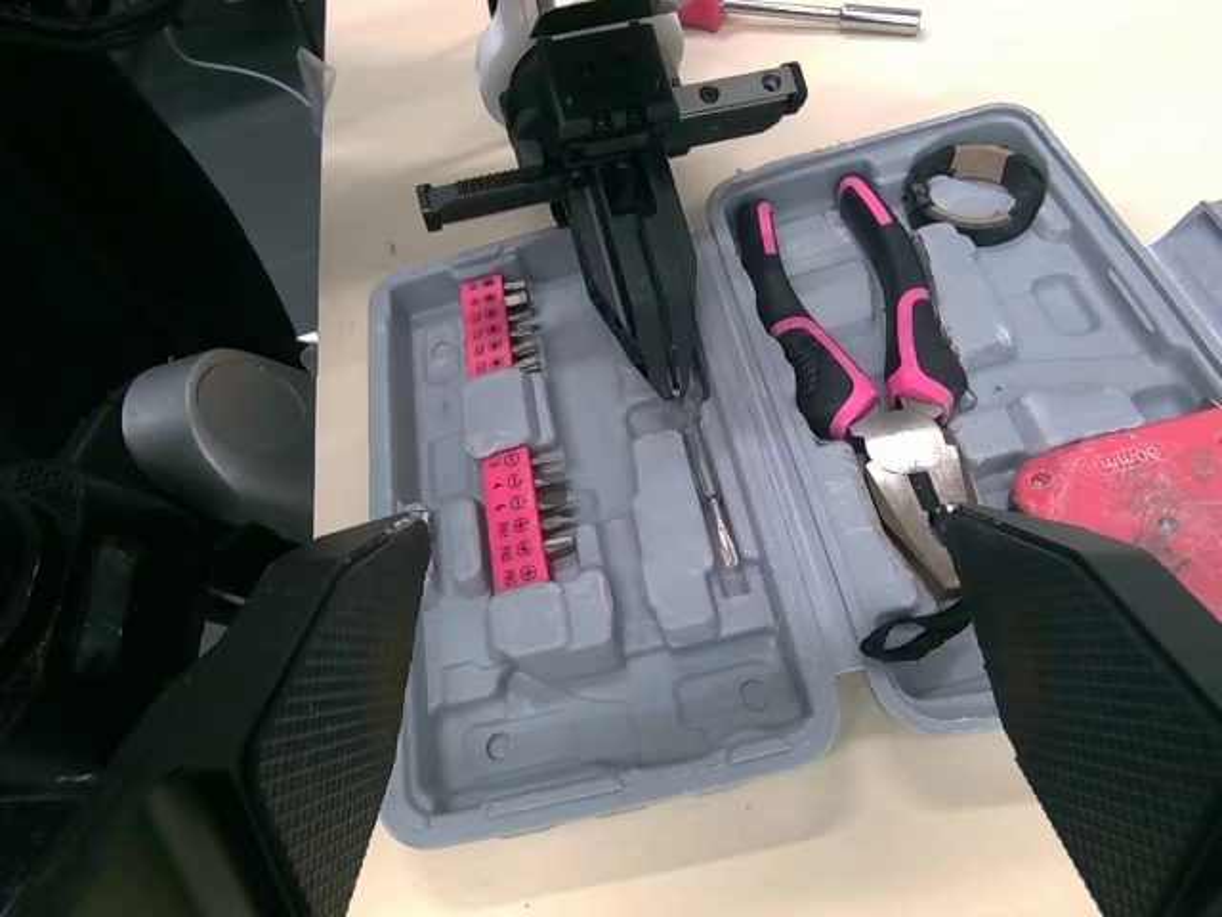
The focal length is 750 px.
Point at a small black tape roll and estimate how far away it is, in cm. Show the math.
Position in the image: (1003, 167)
Opposite edges: (910, 175), (1037, 208)
Apparent size = √((1037 − 910)² + (208 − 175)²) = 131 px
Physical size ≈ 4.3 cm
Depth = focal length × physical size ÷ apparent size = 750 × 4.3 ÷ 131 = 24.6 cm
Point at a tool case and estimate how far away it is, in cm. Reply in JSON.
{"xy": [631, 682], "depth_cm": 20.0}
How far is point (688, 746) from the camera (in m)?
0.190
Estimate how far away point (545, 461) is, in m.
0.235
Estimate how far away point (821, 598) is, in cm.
19.7
